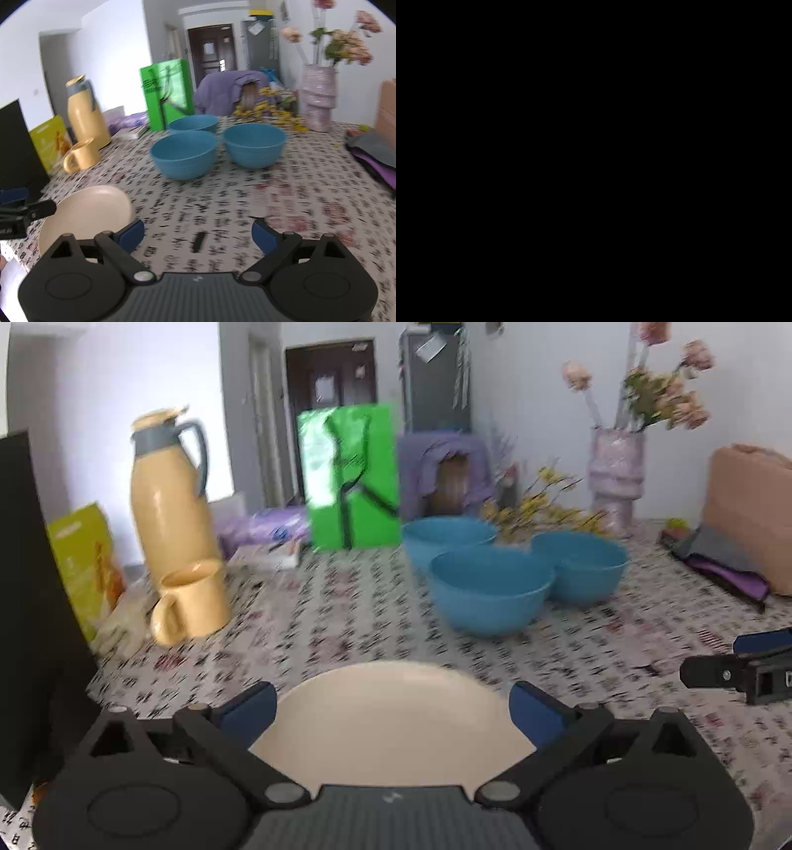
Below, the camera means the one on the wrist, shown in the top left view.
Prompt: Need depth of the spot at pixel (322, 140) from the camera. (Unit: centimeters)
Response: The spot at pixel (322, 140) sits about 48.1 centimeters away.

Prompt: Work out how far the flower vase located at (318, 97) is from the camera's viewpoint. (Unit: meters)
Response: About 0.472 meters from the camera.

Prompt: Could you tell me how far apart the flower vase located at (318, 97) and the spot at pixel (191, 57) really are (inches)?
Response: My estimate is 185.6 inches.

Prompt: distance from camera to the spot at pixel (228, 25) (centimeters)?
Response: It's roughly 337.8 centimeters from the lens.

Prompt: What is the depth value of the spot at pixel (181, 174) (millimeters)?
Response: Estimated at 352 millimeters.

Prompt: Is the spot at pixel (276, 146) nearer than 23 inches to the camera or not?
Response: yes

